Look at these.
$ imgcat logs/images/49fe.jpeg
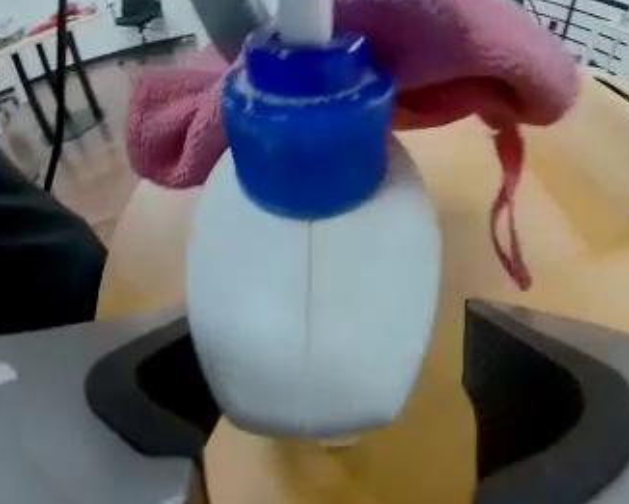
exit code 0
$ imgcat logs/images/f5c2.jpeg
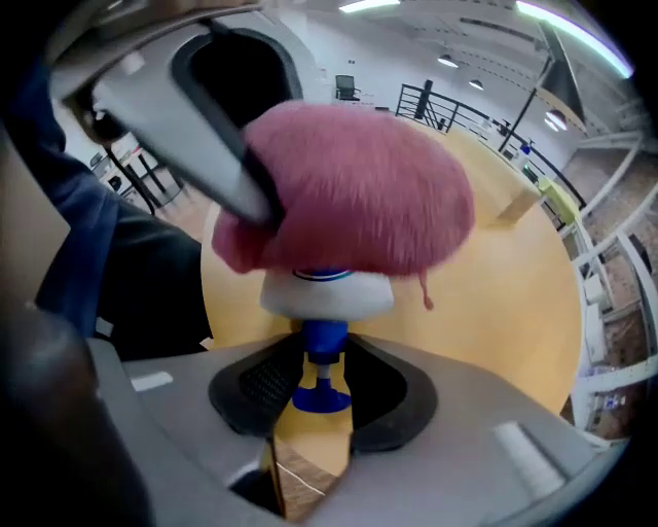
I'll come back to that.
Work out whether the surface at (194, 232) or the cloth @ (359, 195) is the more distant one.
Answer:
the surface at (194, 232)
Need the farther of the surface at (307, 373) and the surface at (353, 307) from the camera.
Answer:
the surface at (307, 373)
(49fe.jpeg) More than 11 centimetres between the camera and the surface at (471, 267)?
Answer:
yes
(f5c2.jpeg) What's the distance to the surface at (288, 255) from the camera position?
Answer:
7.0 centimetres
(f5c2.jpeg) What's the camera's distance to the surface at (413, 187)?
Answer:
4.9 centimetres
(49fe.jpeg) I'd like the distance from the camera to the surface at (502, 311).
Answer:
7.4 centimetres
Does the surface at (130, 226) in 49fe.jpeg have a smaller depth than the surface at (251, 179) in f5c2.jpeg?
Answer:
no
